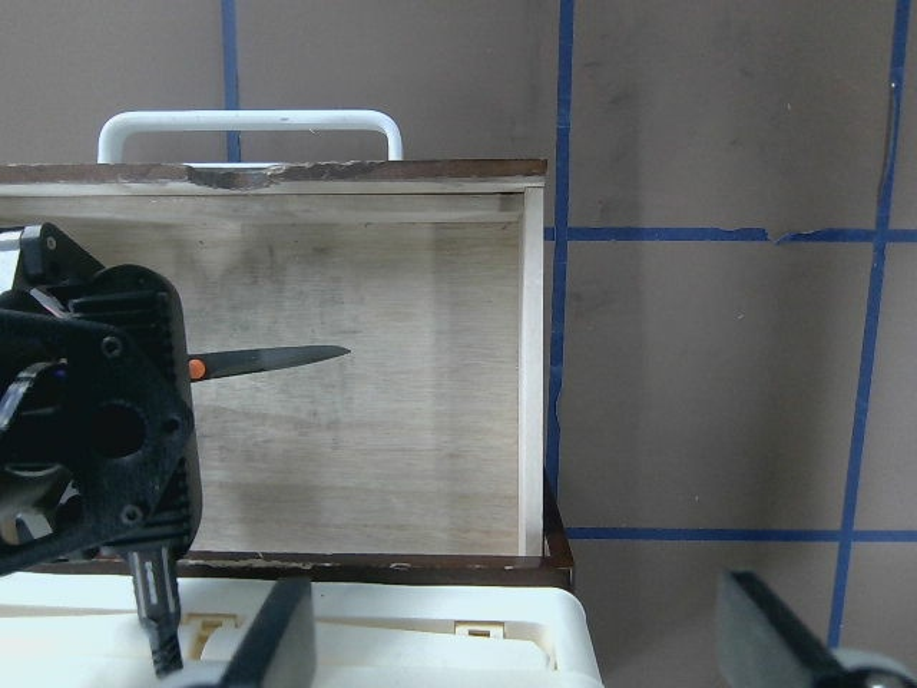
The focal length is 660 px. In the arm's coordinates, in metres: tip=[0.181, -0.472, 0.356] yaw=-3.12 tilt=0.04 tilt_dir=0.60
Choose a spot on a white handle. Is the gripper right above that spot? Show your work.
White handle: pixel (122, 125)
Going straight down, the gripper lands at: (495, 396)
Offset right in the picture ≈ -0.205 m
Offset up in the picture ≈ 0.157 m
Picture right, in the arm's axes = (cos(yaw), sin(yaw)) = (cos(-3.12), sin(-3.12)) = (-1.000, -0.022)
Picture up, in the arm's axes = (-sin(yaw), cos(yaw)) = (0.022, -1.000)
Move = offset right · picture right + offset up · picture up = -0.205 · (-1.000, -0.022) + 0.157 · (0.022, -1.000) = (0.208, -0.152) m
Goal = tip + move = (0.181, -0.472) + (0.208, -0.152) = (0.389, -0.624) m
Length of the move = √(0.208² + (-0.152)²) = 0.258 m
Lined up (within 0.02 m)? 0.258 ≥ 0.02, so no
